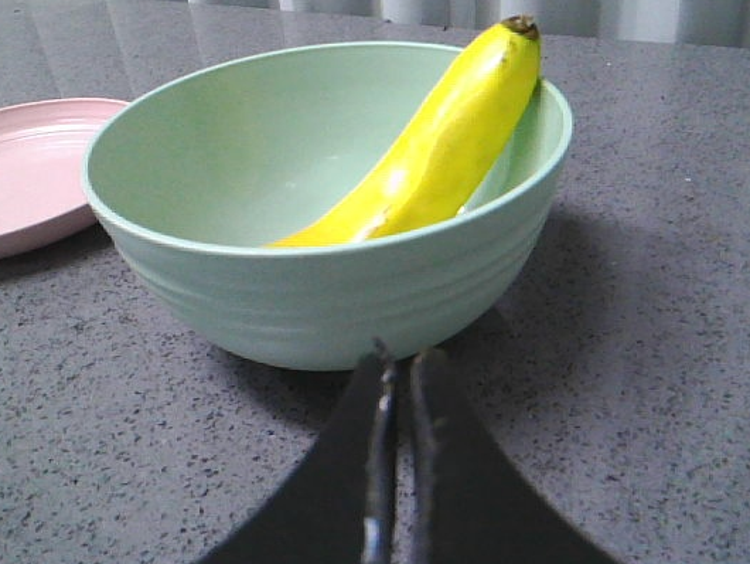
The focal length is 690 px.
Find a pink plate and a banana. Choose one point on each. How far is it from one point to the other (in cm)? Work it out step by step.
Pink plate: at (9, 194), depth ≈ 44.5 cm
Banana: at (449, 145), depth ≈ 29.5 cm
Difference in the image plane ≈ 26.9 cm
Depth difference = 44.5 - 29.5 = 15.0 cm
Distance = sqrt(difference in the image plane^2 + depth difference^2) = sqrt(26.9^2 + 15.0^2) = 30.8 cm
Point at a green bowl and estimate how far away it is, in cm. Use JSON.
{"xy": [241, 149], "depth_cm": 36.3}
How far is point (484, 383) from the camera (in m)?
0.282
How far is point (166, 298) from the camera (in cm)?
23.9
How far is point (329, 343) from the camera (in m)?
0.231
